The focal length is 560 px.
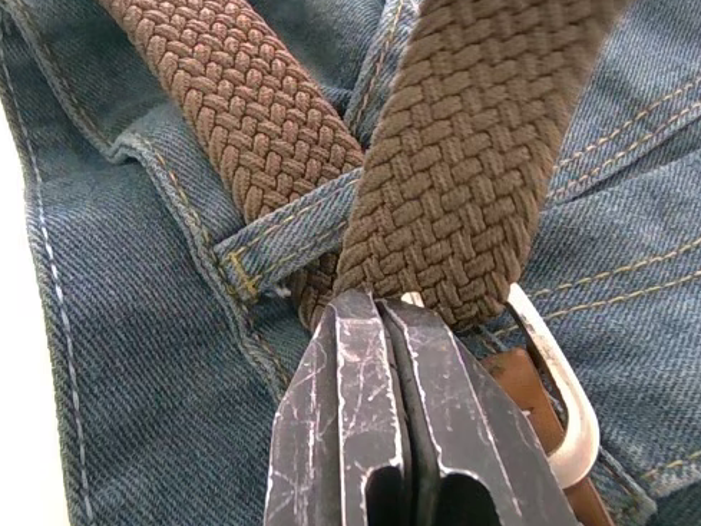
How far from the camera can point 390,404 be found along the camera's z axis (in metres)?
0.065

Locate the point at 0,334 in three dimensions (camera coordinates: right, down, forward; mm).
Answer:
(-75, 15, 119)

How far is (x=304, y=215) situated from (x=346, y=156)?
1.6 centimetres

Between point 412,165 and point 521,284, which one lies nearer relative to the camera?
point 412,165

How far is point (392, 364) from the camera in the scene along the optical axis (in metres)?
0.073

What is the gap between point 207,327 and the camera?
4.36 inches

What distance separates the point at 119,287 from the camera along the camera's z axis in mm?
111

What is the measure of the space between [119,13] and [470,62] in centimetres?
7.9

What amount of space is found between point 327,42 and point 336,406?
11.0 cm

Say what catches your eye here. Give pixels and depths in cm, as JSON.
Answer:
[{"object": "silver buckle", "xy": [561, 383], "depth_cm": 9.0}]

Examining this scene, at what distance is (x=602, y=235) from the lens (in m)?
0.116

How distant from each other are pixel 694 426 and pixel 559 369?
0.026m

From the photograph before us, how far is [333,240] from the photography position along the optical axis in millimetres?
106

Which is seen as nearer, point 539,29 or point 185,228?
point 539,29

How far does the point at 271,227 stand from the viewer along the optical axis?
0.107 meters

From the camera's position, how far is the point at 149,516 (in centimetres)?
9.7

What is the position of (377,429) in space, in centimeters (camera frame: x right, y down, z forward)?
(0.3, 1.8, 6.2)

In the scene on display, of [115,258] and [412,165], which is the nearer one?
[412,165]
